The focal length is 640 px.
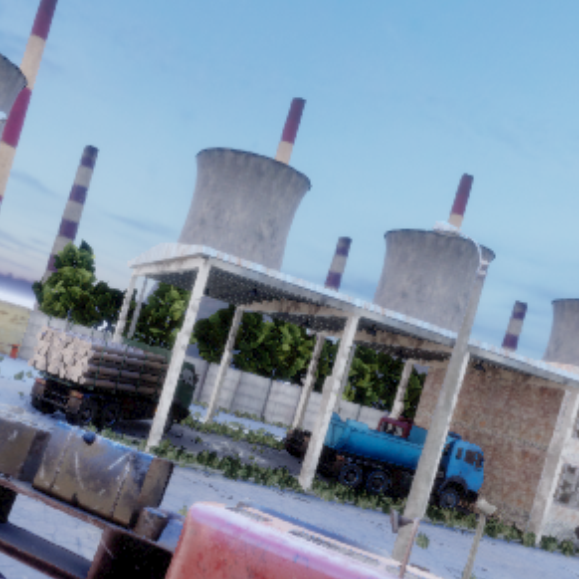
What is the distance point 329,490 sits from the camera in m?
25.7

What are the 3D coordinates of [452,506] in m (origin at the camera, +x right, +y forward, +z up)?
(7.98, 33.30, -11.20)

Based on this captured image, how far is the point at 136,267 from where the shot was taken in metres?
36.1

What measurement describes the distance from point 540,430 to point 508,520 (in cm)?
499

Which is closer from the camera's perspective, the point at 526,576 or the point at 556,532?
the point at 526,576

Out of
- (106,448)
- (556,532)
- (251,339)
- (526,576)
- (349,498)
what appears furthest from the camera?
(251,339)

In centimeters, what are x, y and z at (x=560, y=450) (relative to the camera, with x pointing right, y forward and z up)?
(1275, 3297, -806)

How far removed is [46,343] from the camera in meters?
24.9

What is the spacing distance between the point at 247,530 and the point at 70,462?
3.58 metres

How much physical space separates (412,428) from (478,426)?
5498 millimetres

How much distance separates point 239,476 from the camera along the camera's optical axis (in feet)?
79.9

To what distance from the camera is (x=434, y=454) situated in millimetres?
17912

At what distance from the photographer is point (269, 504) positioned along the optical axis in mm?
21530

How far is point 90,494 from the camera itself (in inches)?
278

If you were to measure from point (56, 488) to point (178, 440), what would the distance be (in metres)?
21.9

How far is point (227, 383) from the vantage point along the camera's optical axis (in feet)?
174

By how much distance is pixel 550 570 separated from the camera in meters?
26.0

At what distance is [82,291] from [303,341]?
20868mm

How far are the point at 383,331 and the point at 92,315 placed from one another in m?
26.3

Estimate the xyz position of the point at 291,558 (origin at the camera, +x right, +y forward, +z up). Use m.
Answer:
(-0.01, 4.39, -1.90)

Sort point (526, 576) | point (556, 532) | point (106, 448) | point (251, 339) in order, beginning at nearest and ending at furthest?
1. point (106, 448)
2. point (526, 576)
3. point (556, 532)
4. point (251, 339)
